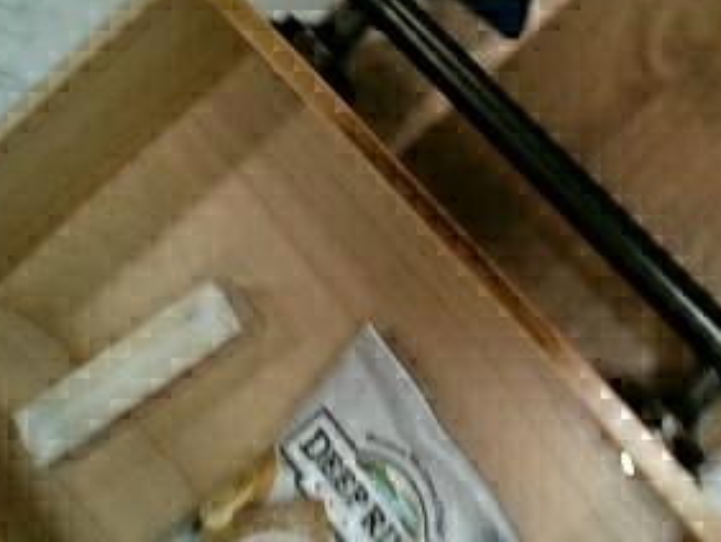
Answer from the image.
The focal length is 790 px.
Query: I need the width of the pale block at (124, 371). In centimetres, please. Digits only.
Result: 3.0
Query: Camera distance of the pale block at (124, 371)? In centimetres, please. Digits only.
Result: 38.0
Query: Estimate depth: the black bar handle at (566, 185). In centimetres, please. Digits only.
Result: 34.3
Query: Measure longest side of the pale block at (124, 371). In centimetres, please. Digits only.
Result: 11.9
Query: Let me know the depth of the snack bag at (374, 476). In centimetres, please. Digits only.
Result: 35.8
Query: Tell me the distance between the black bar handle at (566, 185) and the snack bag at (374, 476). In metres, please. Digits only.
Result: 0.158
